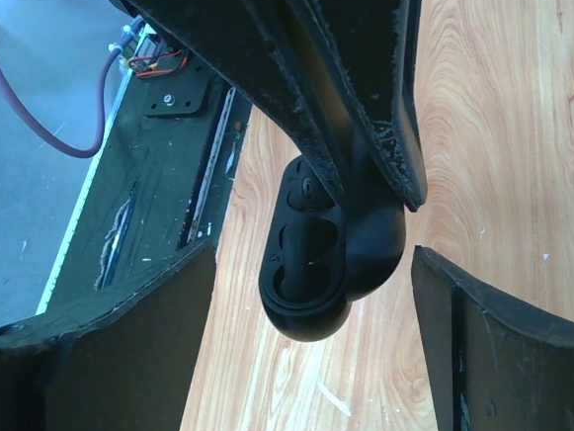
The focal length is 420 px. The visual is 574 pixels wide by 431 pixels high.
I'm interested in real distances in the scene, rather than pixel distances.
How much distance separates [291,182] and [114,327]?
0.218 feet

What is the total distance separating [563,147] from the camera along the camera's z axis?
0.265m

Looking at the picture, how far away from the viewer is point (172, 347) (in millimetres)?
114

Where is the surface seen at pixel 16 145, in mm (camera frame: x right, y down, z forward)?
(-299, -78, 497)

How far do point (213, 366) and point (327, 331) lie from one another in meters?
0.226

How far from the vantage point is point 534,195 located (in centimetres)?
26.3

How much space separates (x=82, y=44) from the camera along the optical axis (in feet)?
1.711

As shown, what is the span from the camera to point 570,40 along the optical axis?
0.288 m

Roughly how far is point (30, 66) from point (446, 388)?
2.005 ft

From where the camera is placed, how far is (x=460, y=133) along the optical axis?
0.977 ft

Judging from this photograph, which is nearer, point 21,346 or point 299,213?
point 21,346

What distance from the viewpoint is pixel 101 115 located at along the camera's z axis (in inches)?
17.67

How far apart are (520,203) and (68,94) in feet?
1.565

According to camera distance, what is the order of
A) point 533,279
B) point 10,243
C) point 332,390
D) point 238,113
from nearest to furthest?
1. point 533,279
2. point 332,390
3. point 238,113
4. point 10,243

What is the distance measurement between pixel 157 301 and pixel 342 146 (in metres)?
0.057

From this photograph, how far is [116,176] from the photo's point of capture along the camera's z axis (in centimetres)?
41.5

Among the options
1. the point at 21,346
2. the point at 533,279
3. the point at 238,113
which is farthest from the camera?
the point at 238,113

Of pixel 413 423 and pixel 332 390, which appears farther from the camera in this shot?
pixel 332 390

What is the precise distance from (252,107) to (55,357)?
340mm

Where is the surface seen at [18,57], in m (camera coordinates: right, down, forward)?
(-0.339, -0.201, 0.565)

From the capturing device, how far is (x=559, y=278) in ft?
0.791

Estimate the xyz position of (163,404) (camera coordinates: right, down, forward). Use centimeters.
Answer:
(-3.0, 4.6, 10.7)

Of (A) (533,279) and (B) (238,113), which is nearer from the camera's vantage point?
(A) (533,279)
